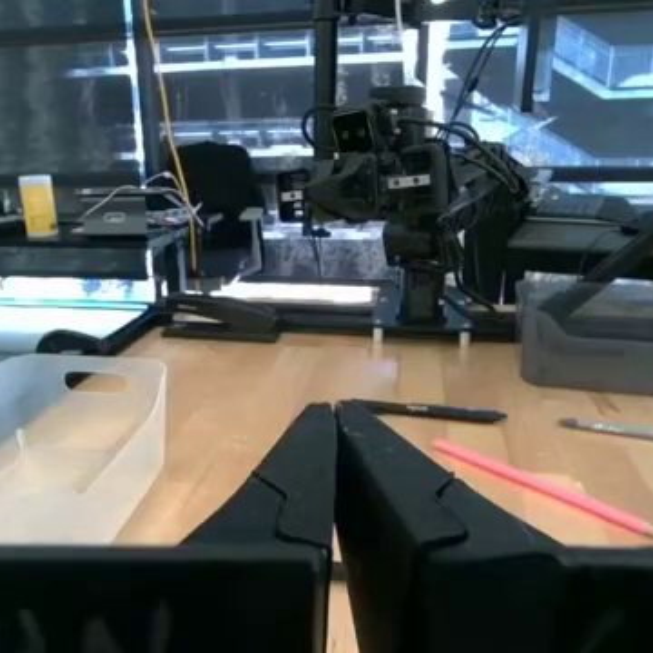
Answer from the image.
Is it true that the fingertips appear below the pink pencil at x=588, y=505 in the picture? no
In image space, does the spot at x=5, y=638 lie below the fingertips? yes
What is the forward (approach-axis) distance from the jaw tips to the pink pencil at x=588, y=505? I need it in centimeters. 24.6 centimeters
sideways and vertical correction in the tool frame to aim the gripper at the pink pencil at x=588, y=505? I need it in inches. 8.0 inches to the right; 7.7 inches down
